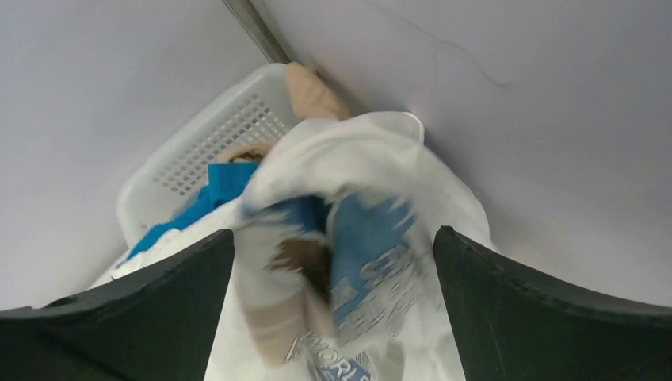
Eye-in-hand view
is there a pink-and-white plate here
no
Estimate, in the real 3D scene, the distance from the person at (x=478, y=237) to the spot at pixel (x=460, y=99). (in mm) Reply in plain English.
The camera can't see the person from here.
